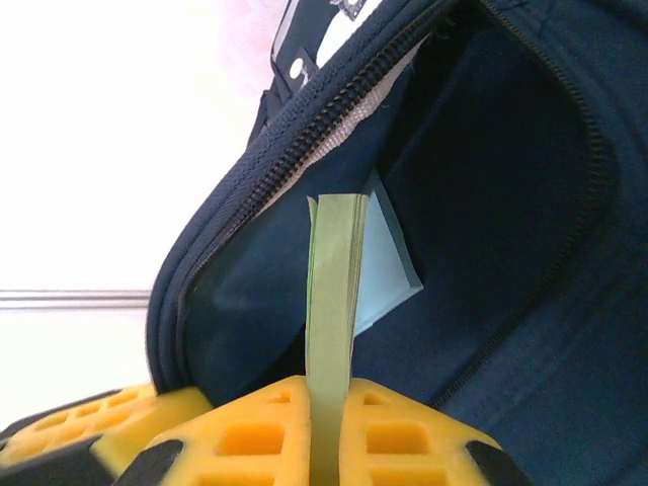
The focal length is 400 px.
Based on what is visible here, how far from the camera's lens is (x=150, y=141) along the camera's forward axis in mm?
497

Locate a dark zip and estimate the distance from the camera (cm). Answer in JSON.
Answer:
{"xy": [315, 122], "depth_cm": 9.8}

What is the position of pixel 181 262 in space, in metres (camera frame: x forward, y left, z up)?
(0.125, 0.044, -0.005)

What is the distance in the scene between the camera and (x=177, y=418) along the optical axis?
0.442ft

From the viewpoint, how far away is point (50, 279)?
711 millimetres

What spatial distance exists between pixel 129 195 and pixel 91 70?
0.207 meters

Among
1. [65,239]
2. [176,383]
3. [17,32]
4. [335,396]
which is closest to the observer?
[335,396]

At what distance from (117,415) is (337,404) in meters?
0.099

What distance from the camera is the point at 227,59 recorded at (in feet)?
1.403

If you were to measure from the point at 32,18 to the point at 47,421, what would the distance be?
1.190 feet

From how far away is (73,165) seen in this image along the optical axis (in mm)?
498

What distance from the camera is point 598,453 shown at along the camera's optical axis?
0.298 ft

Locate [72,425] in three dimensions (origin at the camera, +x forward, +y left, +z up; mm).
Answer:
(140, 89, -64)

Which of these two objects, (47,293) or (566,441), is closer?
(566,441)

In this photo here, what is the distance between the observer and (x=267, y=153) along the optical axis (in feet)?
0.336

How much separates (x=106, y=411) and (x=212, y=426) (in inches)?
3.97

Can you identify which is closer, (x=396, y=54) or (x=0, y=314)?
(x=396, y=54)

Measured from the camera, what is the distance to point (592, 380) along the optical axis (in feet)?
0.295
